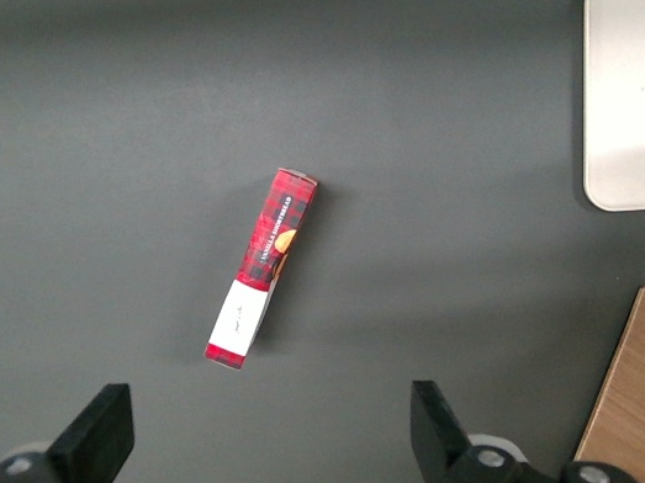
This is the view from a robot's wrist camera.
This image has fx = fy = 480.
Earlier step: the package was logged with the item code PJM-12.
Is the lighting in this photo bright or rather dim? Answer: The lighting is rather dim and soft, with gentle shadows on the surface.
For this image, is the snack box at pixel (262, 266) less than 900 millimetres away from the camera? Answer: Yes.
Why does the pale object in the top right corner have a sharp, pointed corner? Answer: Its visible corner is actually rounded, not sharp or pointed.
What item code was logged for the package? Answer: PJM-12
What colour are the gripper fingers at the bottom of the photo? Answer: The gripper fingers are black.
